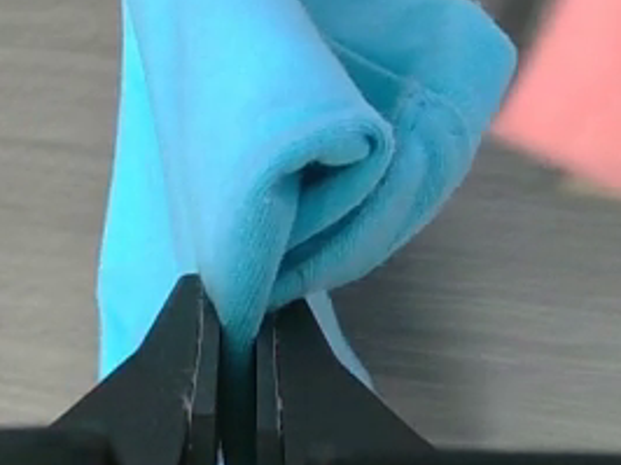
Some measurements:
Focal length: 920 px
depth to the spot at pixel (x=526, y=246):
32.6 centimeters
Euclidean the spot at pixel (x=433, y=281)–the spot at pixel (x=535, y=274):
3.6 centimeters
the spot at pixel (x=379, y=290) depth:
33.6 centimeters
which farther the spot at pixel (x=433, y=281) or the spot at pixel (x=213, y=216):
The spot at pixel (x=433, y=281)
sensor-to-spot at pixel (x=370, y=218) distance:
13.2 centimeters
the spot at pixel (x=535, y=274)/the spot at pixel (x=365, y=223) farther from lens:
The spot at pixel (x=535, y=274)
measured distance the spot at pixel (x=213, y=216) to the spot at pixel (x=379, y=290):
21.9 centimeters
